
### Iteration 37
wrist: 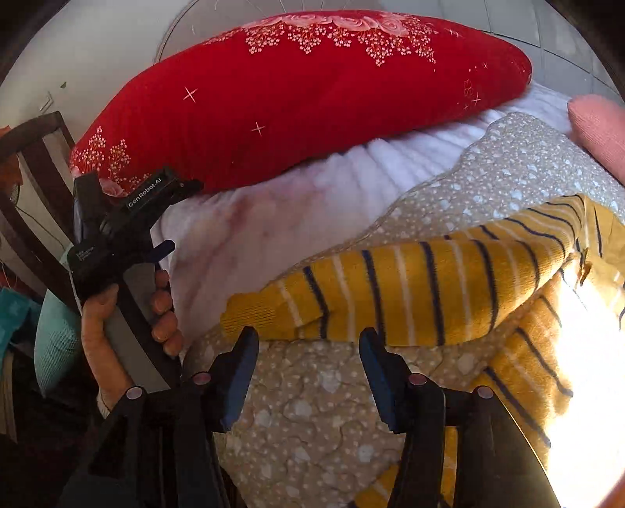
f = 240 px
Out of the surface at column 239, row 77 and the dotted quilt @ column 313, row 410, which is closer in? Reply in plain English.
That would be the dotted quilt @ column 313, row 410.


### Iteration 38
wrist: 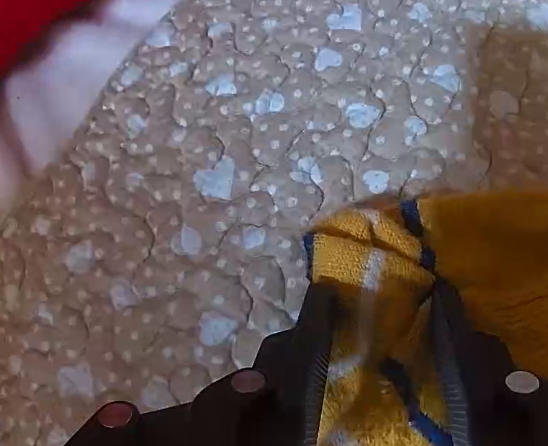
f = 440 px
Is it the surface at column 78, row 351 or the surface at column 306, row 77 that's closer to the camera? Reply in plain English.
The nearer one is the surface at column 78, row 351.

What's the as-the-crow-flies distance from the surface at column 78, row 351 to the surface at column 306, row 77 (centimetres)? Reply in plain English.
Best guess: 14.4 centimeters.


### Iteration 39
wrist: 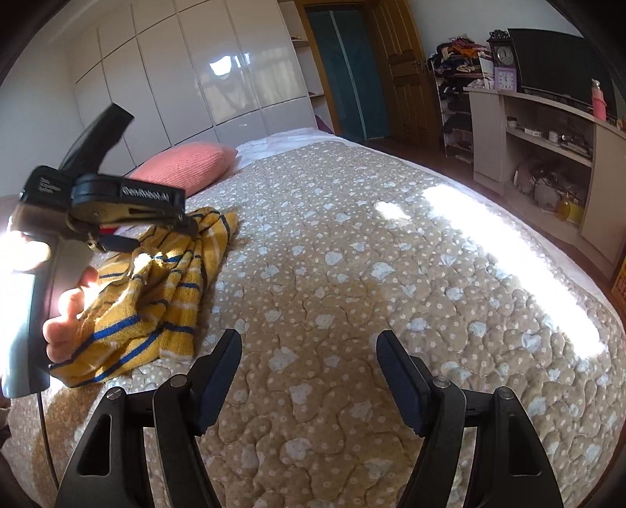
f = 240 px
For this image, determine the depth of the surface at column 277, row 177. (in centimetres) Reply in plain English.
44.1 centimeters.

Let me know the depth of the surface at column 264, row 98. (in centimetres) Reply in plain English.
Roughly 165.1 centimeters.

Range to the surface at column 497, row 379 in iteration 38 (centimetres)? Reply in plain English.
That's 7.4 centimeters.

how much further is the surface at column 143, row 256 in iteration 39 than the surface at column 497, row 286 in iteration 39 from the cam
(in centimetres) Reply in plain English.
Roughly 3.8 centimeters farther from the camera.

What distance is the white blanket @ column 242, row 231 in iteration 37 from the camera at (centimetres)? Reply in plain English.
Roughly 28.1 centimeters from the viewpoint.

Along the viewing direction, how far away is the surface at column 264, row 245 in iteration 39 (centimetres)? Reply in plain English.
Its depth is about 25.4 centimeters.

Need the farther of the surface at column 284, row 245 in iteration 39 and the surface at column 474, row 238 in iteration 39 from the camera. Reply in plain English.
The surface at column 284, row 245 in iteration 39 is the farther one.

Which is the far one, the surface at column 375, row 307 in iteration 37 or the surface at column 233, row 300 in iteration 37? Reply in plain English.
The surface at column 233, row 300 in iteration 37 is deeper.

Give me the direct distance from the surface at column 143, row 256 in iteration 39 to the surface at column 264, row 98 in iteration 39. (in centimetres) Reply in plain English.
Around 208.4 centimeters, point to point.

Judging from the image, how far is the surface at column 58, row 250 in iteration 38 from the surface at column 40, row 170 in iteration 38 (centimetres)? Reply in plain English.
roughly 5.1 centimeters

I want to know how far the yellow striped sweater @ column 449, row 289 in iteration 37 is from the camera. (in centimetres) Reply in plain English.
I'd estimate 13.4 centimeters.

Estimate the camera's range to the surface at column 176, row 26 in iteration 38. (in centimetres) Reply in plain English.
Roughly 21.5 centimeters.

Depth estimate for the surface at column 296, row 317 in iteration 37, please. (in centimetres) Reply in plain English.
Looks like 16.4 centimeters.

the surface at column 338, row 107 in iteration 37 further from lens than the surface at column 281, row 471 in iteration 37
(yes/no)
Yes

